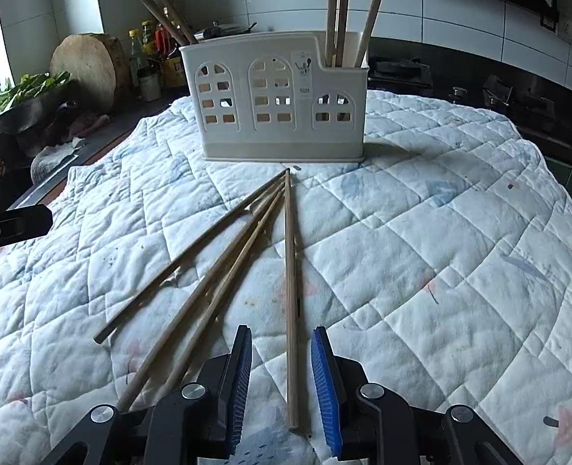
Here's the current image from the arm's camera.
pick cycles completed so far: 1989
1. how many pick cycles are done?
1989 pick cycles are done so far.
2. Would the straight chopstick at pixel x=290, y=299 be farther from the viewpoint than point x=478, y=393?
Yep.
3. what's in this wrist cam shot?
Several thin brown sticks lie on a white quilted cloth in front of a white slotted holder with more sticks standing in it, with black gripper fingers in the foreground and a kitchen counter behind.
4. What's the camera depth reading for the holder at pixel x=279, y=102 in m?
0.289 metres.
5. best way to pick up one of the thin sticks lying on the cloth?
Line the fingers up across the stick and pinch it gently near its middle, without pressing into the cloth.
